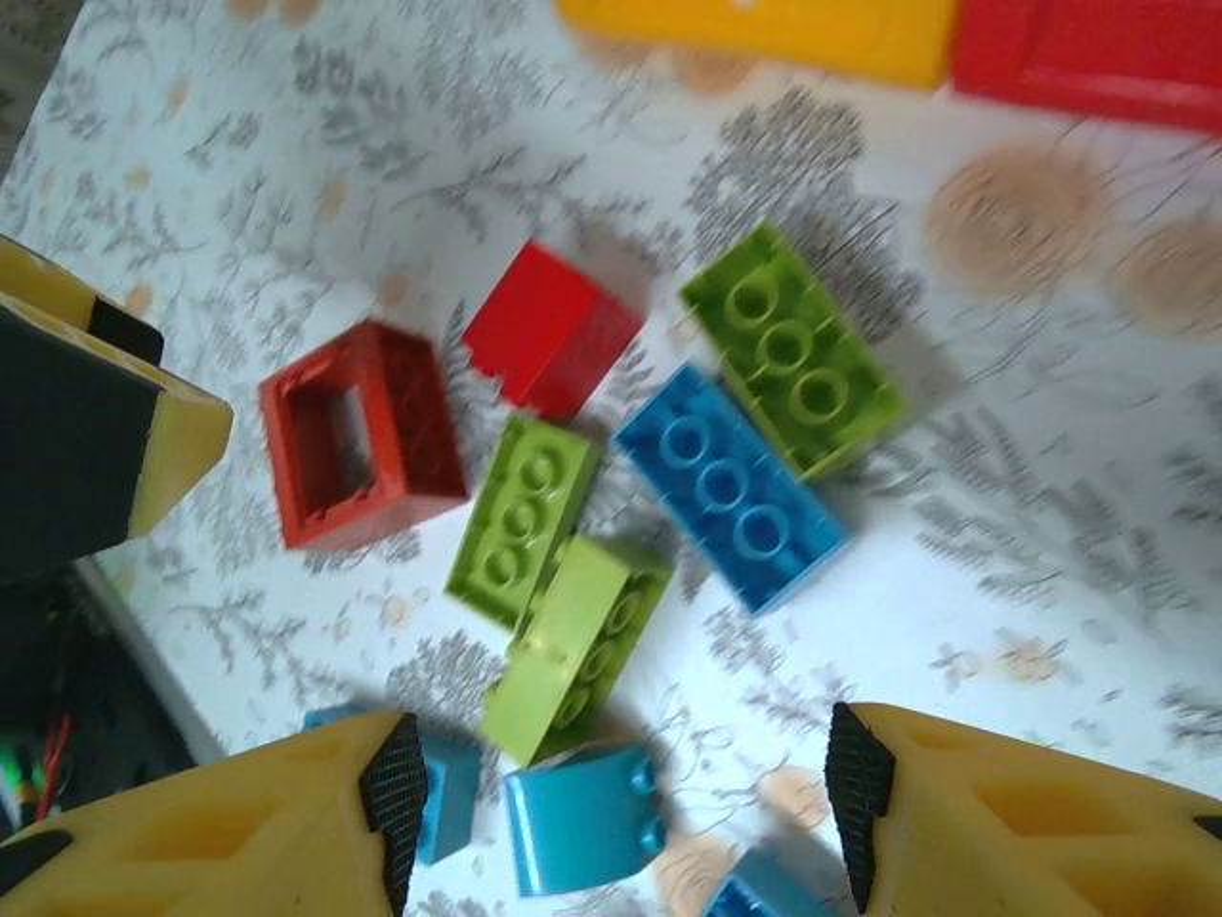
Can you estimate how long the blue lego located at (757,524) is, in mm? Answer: about 63 millimetres
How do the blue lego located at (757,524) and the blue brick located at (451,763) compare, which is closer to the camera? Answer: the blue lego
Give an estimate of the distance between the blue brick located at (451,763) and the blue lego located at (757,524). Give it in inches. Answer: about 5 inches
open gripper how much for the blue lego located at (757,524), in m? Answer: about 0.03 metres
